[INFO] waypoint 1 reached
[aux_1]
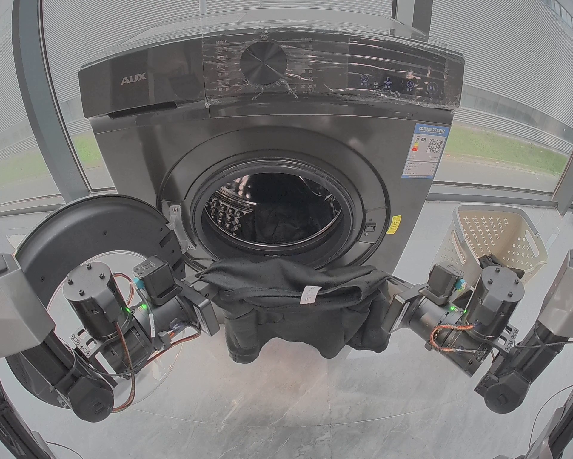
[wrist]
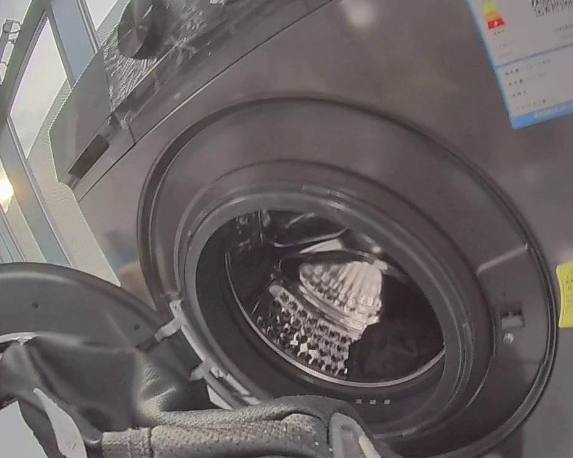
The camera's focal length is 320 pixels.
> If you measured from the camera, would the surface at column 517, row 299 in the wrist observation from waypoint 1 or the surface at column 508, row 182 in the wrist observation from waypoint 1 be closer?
The surface at column 508, row 182 in the wrist observation from waypoint 1.
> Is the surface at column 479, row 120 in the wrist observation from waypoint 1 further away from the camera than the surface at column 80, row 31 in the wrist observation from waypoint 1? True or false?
False.
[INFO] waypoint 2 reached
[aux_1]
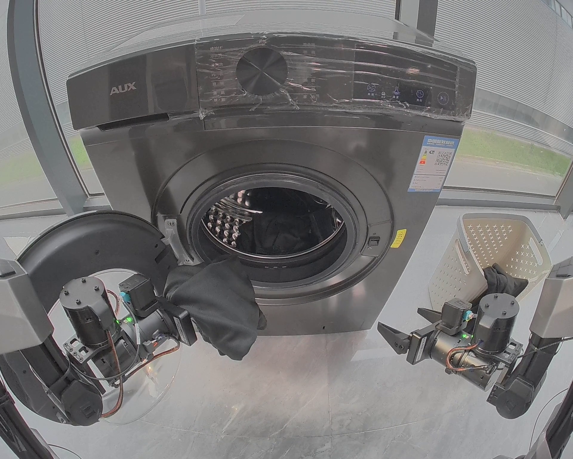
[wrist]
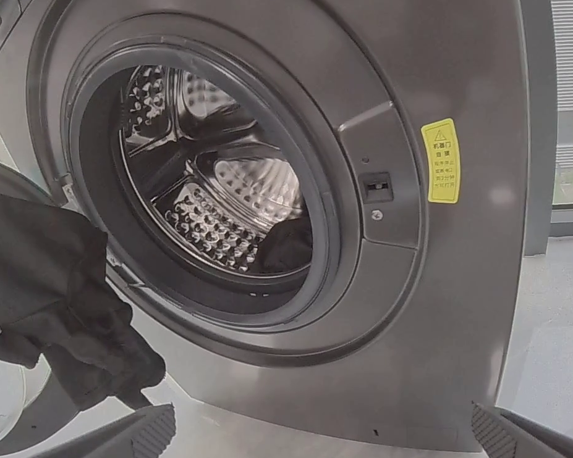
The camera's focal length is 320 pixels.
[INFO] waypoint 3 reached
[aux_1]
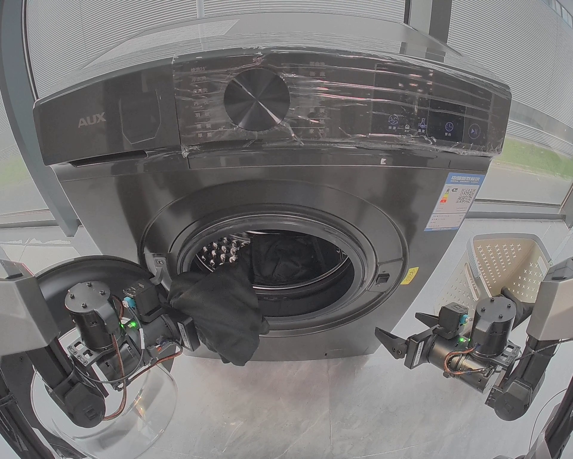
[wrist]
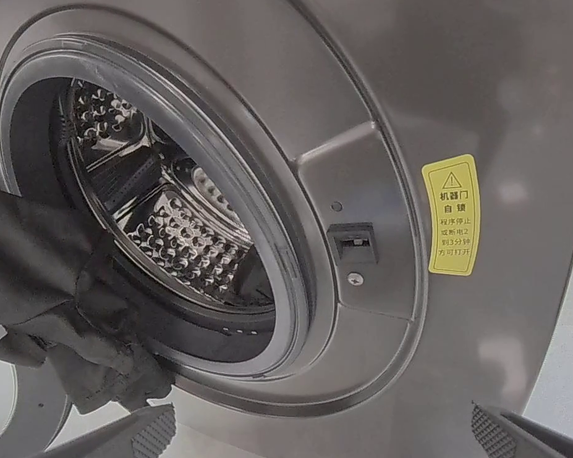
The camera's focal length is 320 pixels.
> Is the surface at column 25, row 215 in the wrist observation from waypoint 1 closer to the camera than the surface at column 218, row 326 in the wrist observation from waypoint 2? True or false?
False.
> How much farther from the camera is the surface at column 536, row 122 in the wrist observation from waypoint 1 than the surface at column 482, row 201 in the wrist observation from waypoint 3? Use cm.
4.3 centimetres.
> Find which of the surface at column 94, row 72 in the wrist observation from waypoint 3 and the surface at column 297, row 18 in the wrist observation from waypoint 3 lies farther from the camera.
The surface at column 94, row 72 in the wrist observation from waypoint 3.
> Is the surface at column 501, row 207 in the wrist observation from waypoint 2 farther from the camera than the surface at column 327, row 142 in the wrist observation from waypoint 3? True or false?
True.
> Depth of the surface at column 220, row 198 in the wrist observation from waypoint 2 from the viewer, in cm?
About 67.3 centimetres.
